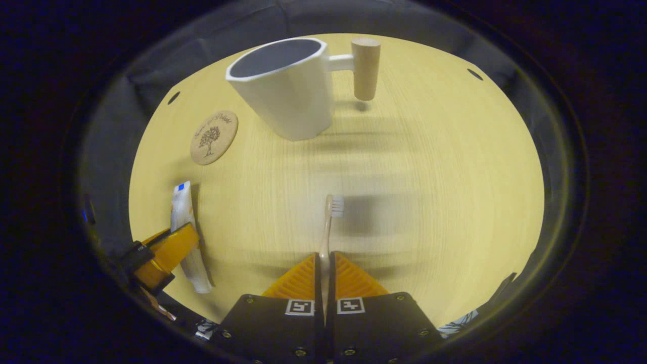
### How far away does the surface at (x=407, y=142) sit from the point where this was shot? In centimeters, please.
15.7

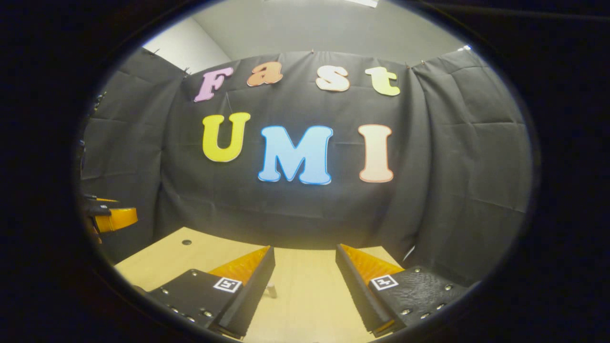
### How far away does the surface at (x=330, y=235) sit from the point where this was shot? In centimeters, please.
69.8

